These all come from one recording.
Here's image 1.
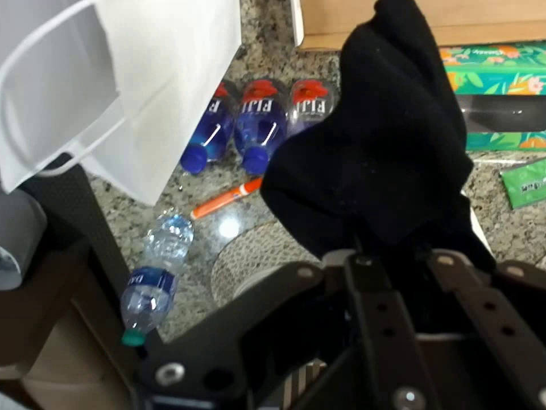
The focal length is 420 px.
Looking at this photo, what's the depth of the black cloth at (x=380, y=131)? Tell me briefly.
I'd estimate 0.143 m.
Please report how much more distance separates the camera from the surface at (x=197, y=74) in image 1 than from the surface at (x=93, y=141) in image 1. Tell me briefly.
My estimate is 0.101 m.
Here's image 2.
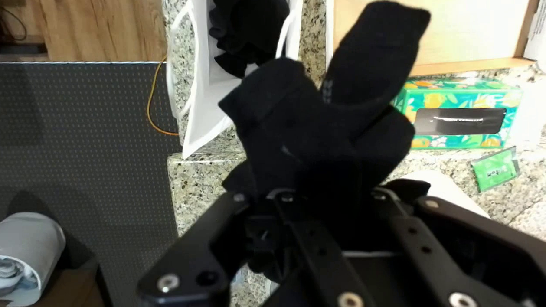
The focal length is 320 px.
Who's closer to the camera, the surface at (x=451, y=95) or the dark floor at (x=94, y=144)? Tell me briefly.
The closer one is the surface at (x=451, y=95).
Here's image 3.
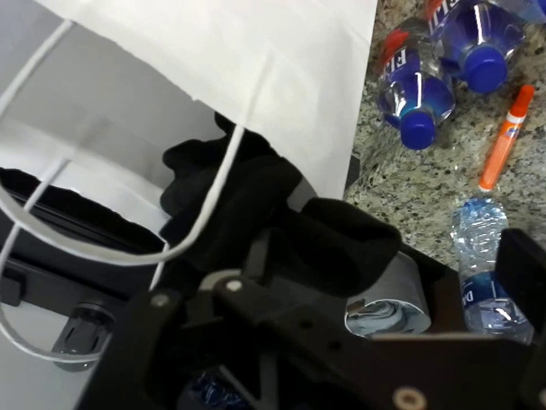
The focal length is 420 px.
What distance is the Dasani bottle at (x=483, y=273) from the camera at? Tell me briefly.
It's 0.410 m away.
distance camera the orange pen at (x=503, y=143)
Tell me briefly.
0.404 m, roughly.
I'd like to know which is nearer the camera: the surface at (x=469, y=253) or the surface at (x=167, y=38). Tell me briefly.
Looks like the surface at (x=167, y=38).
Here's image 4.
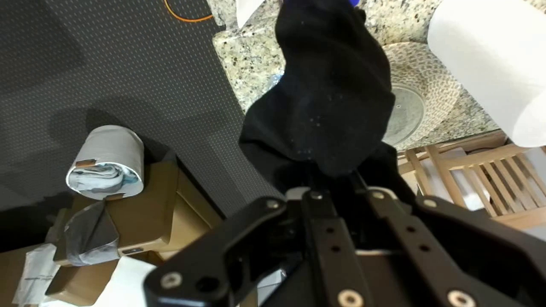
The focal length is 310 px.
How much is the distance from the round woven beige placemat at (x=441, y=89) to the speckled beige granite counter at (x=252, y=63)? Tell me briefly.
It's about 0.464 m.
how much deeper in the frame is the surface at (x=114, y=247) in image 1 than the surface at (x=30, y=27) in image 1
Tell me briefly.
1.861 m, approximately.
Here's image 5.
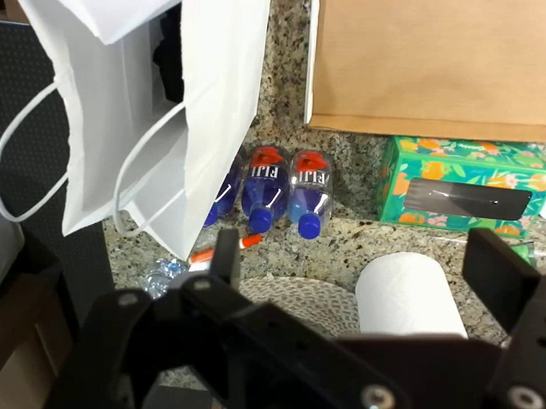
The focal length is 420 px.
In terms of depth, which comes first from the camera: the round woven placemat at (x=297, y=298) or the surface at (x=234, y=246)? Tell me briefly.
The closer one is the surface at (x=234, y=246).
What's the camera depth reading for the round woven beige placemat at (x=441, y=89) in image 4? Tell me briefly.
Around 0.756 m.
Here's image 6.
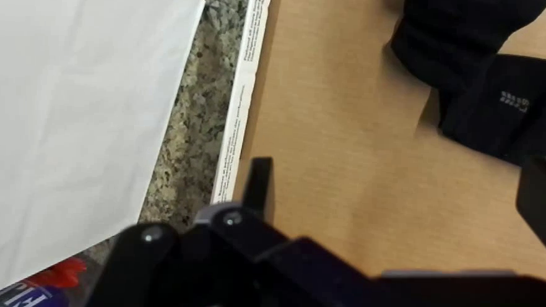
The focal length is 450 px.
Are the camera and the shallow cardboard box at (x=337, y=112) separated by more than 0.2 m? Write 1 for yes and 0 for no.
1
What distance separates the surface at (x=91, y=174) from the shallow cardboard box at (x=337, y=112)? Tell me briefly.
About 0.205 m, straight-line.
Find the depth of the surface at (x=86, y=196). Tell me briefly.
Looks like 0.379 m.
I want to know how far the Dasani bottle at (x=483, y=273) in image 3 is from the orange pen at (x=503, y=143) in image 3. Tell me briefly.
roughly 0.134 m
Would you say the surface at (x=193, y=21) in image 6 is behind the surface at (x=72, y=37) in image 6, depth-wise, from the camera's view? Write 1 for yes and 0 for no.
1
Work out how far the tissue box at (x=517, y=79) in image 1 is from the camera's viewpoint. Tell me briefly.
About 0.490 m from the camera.
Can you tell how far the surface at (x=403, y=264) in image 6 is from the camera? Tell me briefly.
Roughly 0.400 m.
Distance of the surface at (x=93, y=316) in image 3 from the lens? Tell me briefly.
Around 1.343 m.
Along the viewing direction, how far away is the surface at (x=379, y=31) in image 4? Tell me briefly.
It's 0.626 m away.
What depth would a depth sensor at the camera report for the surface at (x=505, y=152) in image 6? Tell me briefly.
Estimated at 0.353 m.
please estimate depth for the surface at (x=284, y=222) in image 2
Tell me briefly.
0.110 m from the camera.
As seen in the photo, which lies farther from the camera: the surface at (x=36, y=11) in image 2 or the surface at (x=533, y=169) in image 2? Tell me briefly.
The farther one is the surface at (x=36, y=11) in image 2.
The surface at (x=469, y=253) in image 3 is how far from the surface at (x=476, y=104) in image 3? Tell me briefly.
It comes to 0.166 m.
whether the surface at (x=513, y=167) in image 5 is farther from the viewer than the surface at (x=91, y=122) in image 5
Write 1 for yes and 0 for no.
1
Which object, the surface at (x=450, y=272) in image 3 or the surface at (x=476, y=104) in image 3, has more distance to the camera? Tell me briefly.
The surface at (x=450, y=272) in image 3 is deeper.
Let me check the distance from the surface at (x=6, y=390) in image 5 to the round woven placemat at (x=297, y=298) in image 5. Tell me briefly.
About 1.837 m.
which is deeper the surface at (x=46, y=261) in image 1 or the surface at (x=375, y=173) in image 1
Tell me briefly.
The more distant is the surface at (x=46, y=261) in image 1.
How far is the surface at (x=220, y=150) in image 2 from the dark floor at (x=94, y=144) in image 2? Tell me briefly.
My estimate is 1.281 m.
